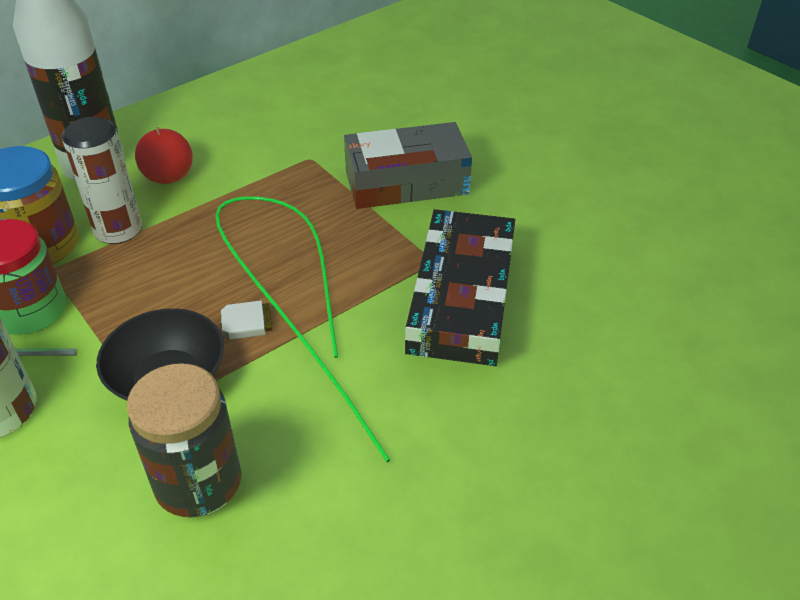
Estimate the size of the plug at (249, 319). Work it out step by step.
Physical span ≈ 4.7 cm
Opposite edges: (222, 323), (270, 316)
Span in pixels = √((270 − 222)² + (323 − 316)²) = 49 px
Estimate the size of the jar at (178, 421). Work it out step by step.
Physical span ≈ 12.8 cm
Opposite edges: (161, 367), (209, 512)
Span in pixels = √((209 − 161)² + (512 − 367)²) = 153 px
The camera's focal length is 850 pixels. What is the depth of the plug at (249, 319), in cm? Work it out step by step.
Depth = focal length × physical span ÷ span in pixels = 850 × 4.7 ÷ 49 = 81.5 cm
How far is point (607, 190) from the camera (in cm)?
100.4
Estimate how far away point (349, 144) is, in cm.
97.3
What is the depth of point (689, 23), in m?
2.871
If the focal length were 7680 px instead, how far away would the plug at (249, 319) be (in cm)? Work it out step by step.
Depth = focal length × physical span ÷ span in pixels = 7680 × 4.7 ÷ 49 = 736.7 cm
